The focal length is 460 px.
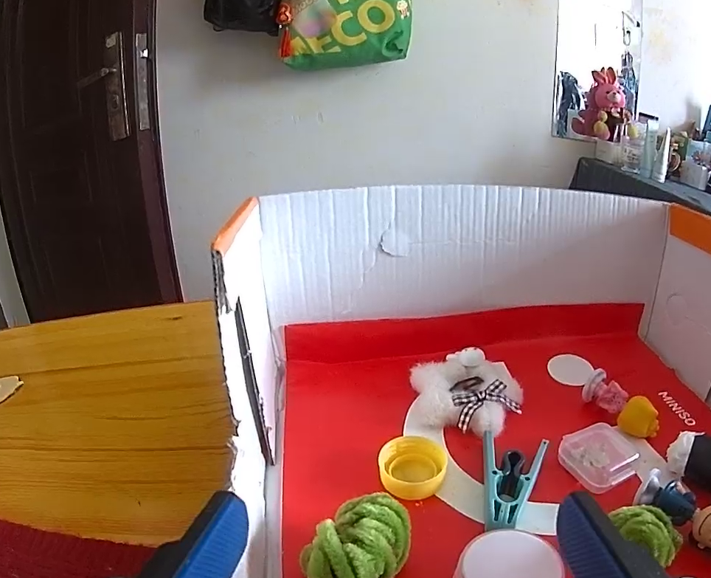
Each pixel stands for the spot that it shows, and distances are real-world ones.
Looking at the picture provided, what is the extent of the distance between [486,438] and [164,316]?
11.91 inches

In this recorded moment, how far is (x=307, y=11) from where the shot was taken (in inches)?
37.95

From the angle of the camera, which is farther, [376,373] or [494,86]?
[494,86]

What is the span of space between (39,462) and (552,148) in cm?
140.1

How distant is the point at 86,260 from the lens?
113.3cm

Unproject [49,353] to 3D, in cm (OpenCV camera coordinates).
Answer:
(-27.7, 4.2, 33.8)

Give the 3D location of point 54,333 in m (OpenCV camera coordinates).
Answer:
(-0.297, 0.028, 0.373)

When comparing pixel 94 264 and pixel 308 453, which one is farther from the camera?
pixel 94 264

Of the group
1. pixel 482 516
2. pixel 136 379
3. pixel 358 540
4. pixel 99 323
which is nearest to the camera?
pixel 358 540

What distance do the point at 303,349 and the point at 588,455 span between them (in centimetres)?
17.4

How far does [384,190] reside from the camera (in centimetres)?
25.6

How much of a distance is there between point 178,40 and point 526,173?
3.644ft

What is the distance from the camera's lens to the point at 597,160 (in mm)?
1174

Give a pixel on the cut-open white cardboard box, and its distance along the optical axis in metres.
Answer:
(474, 247), 0.271 metres

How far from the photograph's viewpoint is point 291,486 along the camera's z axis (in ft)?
0.617

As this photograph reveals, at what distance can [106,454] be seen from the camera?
220 mm

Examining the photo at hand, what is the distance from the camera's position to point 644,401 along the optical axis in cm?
19.9

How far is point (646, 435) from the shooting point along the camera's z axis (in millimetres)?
195
